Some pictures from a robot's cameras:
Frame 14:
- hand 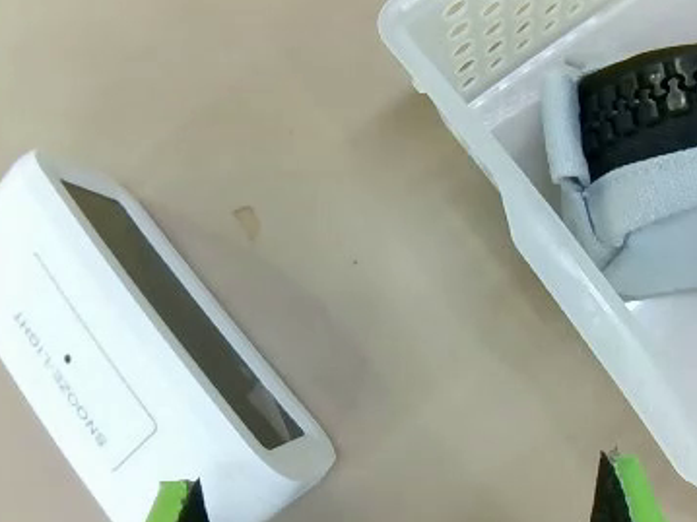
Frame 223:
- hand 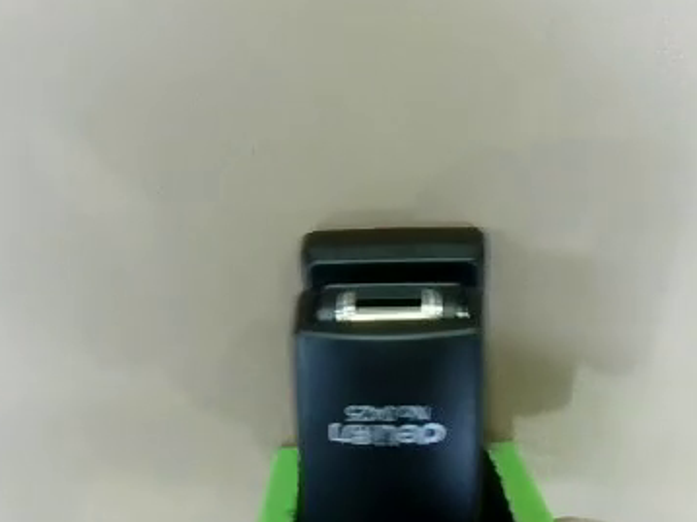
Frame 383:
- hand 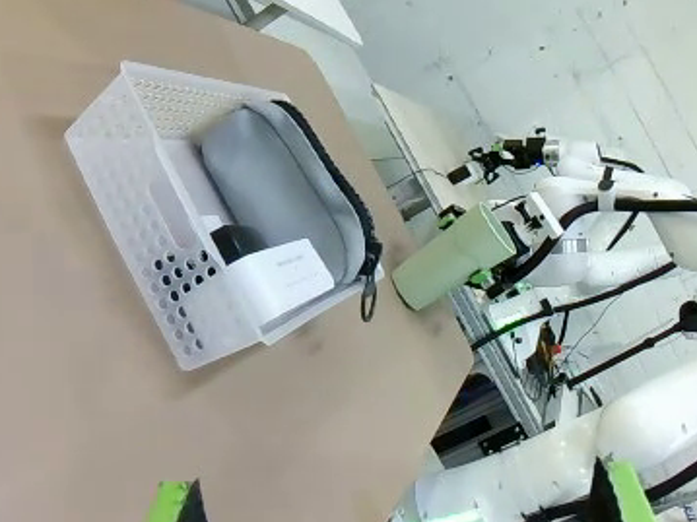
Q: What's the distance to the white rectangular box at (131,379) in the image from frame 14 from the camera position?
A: about 7 inches
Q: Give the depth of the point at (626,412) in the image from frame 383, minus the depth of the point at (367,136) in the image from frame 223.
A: 29 inches
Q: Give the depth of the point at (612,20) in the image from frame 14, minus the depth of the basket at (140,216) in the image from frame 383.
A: -8 inches
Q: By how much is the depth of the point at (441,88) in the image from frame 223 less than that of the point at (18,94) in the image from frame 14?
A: 7 inches
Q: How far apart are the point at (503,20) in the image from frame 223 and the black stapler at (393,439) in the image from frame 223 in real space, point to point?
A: about 3 inches
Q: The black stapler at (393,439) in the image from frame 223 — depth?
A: about 4 inches
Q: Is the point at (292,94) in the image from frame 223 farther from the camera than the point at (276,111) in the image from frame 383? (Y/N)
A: N
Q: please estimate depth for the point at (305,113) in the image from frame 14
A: about 10 inches
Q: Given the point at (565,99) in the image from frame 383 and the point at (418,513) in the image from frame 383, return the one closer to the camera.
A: the point at (418,513) in the image from frame 383
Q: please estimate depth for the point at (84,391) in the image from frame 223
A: about 6 inches
